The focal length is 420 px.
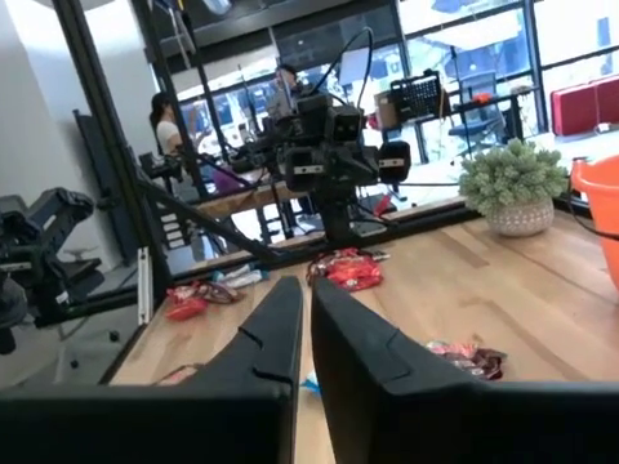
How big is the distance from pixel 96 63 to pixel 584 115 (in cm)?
469.2

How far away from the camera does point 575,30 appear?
13.737ft

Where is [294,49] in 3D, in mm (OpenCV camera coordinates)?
(-161, -1896, 4338)

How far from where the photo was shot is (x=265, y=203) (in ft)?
6.241

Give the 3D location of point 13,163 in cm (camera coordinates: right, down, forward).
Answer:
(-280.1, -65.4, 371.7)

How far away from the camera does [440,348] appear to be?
16.01 inches

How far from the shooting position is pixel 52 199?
0.875 metres

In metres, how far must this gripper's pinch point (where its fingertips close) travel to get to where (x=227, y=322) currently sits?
0.532

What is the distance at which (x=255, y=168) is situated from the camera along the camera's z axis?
2099 millimetres

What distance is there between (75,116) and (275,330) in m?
4.631

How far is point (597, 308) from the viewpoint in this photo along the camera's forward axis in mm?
453

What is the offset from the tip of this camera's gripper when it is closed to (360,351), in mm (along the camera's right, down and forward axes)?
(7, 2, -39)

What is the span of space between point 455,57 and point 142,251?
433.9 cm

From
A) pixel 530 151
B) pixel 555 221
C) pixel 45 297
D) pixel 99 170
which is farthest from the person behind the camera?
pixel 99 170

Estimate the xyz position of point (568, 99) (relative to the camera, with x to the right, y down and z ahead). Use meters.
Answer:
(2.462, -1.266, 4.193)

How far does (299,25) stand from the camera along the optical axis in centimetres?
431.7

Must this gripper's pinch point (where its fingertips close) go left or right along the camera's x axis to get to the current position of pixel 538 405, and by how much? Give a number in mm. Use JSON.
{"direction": "right", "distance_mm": 19}

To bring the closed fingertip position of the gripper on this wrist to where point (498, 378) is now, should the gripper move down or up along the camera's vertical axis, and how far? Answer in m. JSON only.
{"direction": "down", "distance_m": 0.110}

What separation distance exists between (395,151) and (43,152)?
408.3 cm

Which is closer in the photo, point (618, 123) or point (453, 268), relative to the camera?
point (453, 268)

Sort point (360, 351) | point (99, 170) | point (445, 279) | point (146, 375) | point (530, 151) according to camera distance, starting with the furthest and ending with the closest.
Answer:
point (99, 170), point (530, 151), point (445, 279), point (146, 375), point (360, 351)

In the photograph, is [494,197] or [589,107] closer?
[494,197]

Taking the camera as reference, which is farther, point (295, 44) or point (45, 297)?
point (295, 44)

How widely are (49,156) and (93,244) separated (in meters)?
1.130

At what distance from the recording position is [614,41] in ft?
13.725

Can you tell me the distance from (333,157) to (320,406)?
1.125 ft

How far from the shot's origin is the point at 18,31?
3.478m
